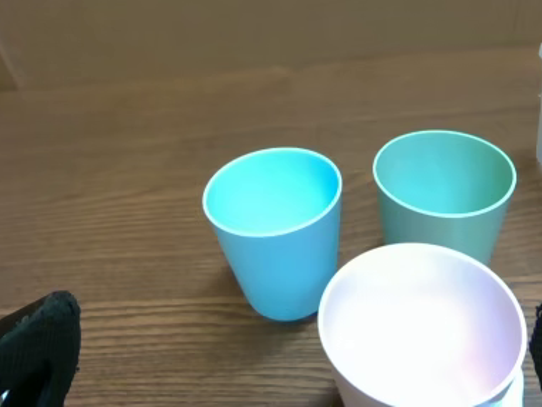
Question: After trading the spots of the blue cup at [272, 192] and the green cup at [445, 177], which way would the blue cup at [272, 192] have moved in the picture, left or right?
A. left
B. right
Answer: B. right

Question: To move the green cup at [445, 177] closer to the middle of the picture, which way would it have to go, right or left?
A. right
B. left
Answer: B. left

